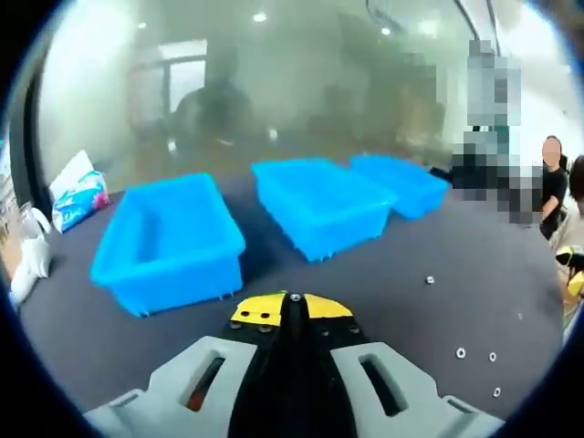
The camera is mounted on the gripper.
Question: Please report the distance between the lens and the point at (311, 320). Give it in millimetres. Number only.
Answer: 77

Question: Please report the distance between the lens and the point at (180, 328). Give it in millimetres. Number only.
Answer: 102

Question: Please report the distance between the lens and the point at (251, 145). Give it in millimetres. Number only.
Answer: 403

Question: Please report the distance between the lens and the point at (391, 94). Give it in millimetres. Number only.
Answer: 503

